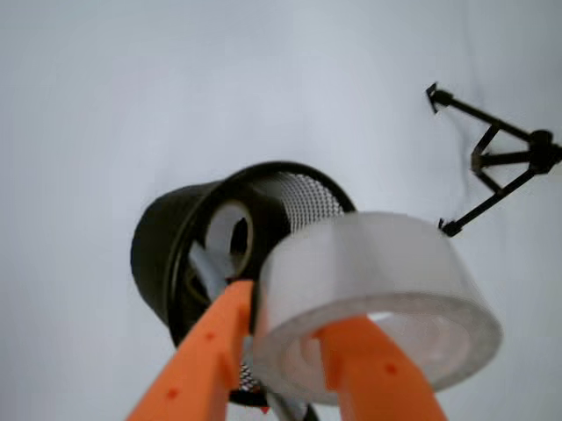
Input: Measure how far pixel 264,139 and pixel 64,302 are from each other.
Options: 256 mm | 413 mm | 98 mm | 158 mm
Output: 158 mm
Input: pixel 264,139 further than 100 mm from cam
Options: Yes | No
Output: Yes
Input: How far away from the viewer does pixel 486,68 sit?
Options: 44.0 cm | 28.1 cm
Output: 44.0 cm
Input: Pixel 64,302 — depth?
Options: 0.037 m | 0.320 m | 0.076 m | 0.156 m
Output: 0.156 m
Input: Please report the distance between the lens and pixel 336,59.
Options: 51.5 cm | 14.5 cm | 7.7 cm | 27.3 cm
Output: 27.3 cm
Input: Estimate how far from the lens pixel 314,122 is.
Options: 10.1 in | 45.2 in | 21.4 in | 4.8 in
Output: 10.1 in
